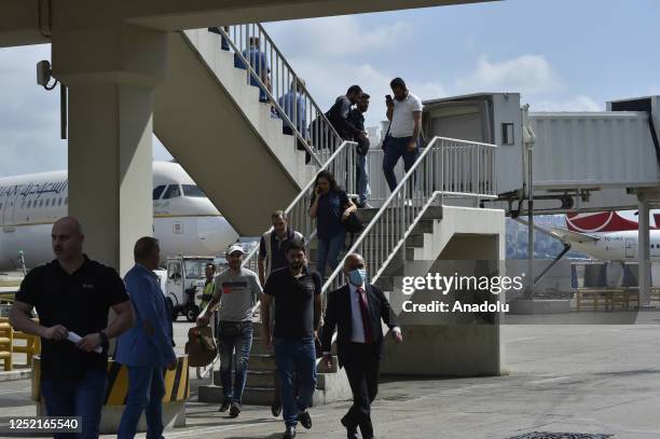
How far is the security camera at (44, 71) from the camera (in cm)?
1246.9
